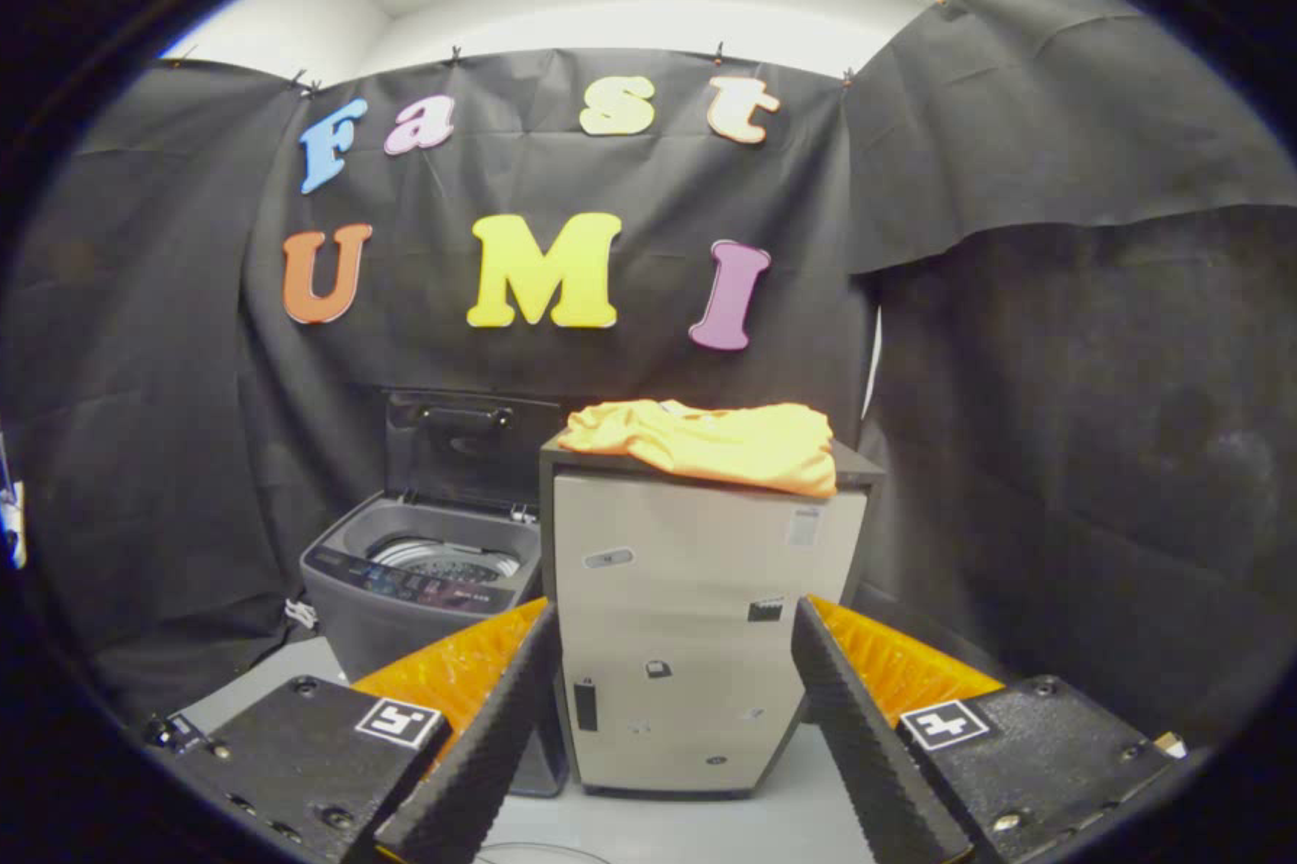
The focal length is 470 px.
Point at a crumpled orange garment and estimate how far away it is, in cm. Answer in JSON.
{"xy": [715, 444], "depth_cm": 52.4}
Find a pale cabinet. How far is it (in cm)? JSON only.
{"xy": [697, 621], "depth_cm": 54.6}
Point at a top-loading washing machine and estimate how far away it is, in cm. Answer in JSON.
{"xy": [420, 593], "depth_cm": 53.4}
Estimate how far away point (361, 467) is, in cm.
106.5
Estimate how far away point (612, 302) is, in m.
1.053
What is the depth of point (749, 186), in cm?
101.9
